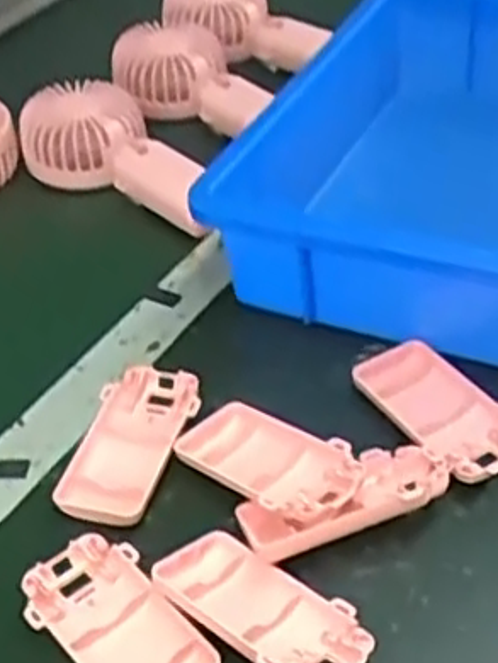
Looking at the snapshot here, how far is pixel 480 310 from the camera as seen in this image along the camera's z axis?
0.480 m

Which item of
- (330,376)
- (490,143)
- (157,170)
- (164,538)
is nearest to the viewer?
(164,538)

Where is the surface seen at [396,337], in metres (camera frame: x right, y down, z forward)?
(0.080, 0.003, 0.528)

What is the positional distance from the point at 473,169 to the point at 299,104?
0.147 m

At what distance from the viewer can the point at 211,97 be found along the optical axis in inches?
29.34

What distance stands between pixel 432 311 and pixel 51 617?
23.6cm

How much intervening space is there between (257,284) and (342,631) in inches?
8.47

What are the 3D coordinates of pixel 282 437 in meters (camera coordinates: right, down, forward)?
(0.017, 0.052, 0.482)

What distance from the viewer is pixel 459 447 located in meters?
0.476

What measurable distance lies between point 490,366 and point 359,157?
349mm

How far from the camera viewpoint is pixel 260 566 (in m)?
0.429

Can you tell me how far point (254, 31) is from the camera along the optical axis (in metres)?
0.814

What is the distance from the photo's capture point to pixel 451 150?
77.1 cm

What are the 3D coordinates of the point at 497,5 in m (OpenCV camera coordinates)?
(0.171, -0.223, 0.686)

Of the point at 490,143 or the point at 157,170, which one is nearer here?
the point at 157,170

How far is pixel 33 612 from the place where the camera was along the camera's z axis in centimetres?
41.7

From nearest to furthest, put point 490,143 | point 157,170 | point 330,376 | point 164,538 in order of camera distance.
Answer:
point 164,538
point 330,376
point 157,170
point 490,143

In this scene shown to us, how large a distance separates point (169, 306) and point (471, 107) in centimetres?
30.5

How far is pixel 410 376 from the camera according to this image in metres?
0.510

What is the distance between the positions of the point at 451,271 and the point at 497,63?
29.9cm

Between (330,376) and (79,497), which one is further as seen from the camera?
(330,376)

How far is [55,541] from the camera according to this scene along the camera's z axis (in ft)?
1.512

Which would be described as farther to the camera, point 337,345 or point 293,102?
point 293,102
